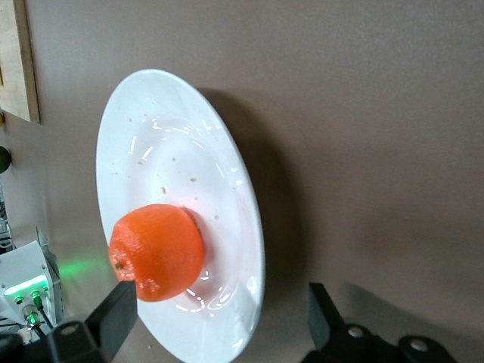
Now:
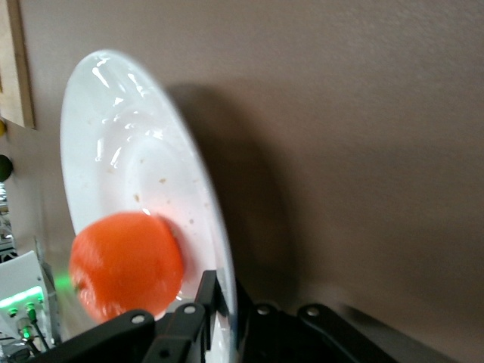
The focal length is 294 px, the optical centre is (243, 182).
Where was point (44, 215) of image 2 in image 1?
[49, 206]
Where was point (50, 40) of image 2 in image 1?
[61, 39]
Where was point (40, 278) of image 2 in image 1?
[44, 267]
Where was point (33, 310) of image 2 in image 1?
[38, 297]
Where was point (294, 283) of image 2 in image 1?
[301, 258]
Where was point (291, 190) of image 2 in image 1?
[300, 184]
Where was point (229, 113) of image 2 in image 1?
[247, 120]
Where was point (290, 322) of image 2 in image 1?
on the gripper
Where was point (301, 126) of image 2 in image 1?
[309, 134]
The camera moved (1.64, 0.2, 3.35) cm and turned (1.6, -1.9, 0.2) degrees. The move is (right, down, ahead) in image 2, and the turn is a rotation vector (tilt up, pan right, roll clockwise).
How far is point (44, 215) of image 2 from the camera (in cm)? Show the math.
In image 1: (49, 206)
Lens distortion: small
Without the rotation = (49, 206) rotated by (-1.6, 1.9, -0.2) degrees = (62, 214)
Parallax in x = 62 − 44 = 18 px
Pixels from centre = 62 − 243 = -181 px
Depth = (focal length × move right − pixels from centre × move ahead) / parallax = (294 × 1.64 − (-181) × 3.35) / 18 = (482.16 − (-606.35)) / 18 = 1088.51 / 18 = 60.5 cm
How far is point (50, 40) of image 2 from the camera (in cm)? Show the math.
In image 1: (61, 39)
Lens distortion: small
Without the rotation = (61, 39) rotated by (-1.6, 1.9, -0.2) degrees = (76, 52)
Parallax in x = 76 − 50 = 26 px
Pixels from centre = 76 − 243 = -167 px
Depth = (focal length × move right − pixels from centre × move ahead) / parallax = (294 × 1.64 − (-167) × 3.35) / 26 = (482.16 − (-559.45)) / 26 = 1041.61 / 26 = 40.1 cm
